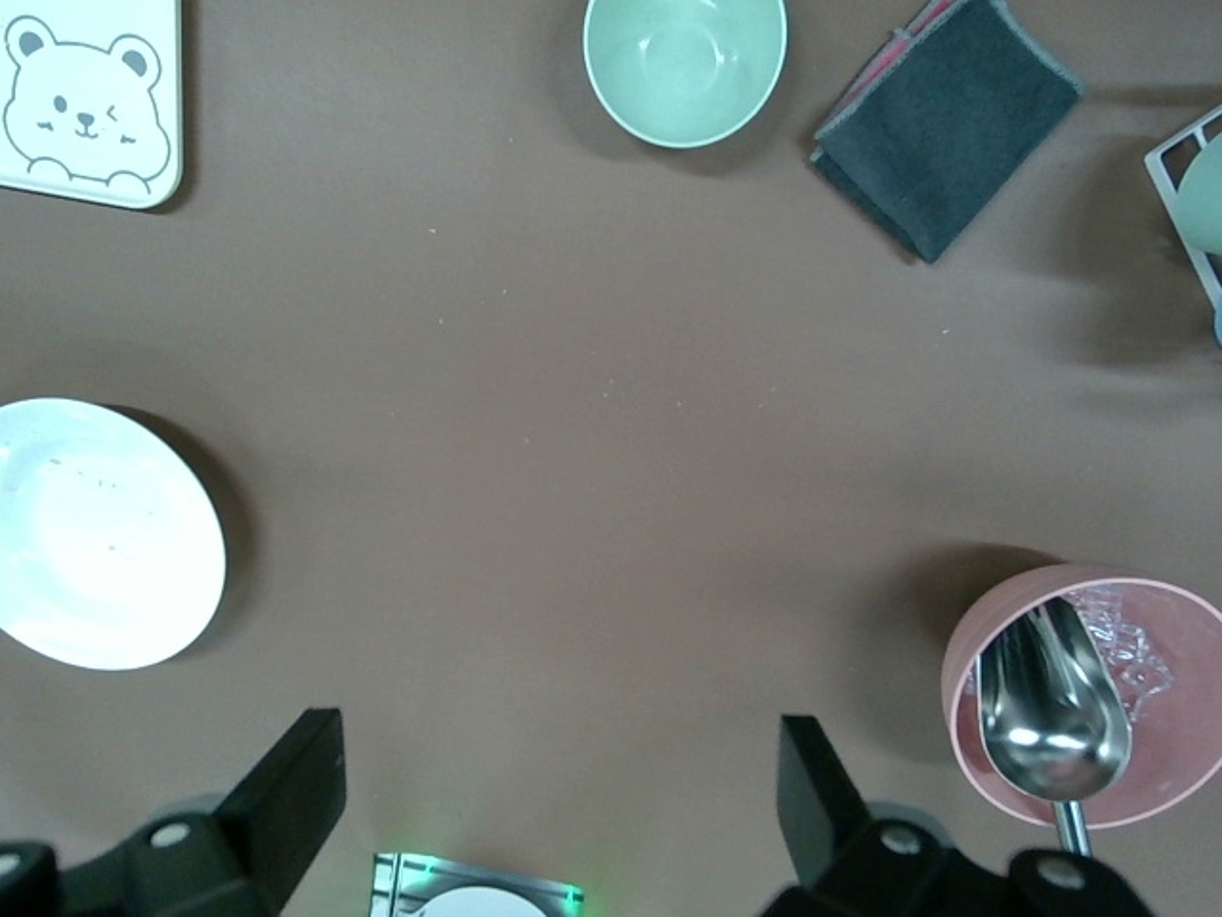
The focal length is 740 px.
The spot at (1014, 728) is 0.065 meters above the work surface.
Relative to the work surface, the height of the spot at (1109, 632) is 0.027 meters.
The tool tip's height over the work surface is 0.402 meters.
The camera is 0.542 meters above the work surface.
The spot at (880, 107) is 0.018 meters above the work surface.
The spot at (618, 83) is 0.017 meters above the work surface.
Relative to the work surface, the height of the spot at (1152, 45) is 0.000 meters.
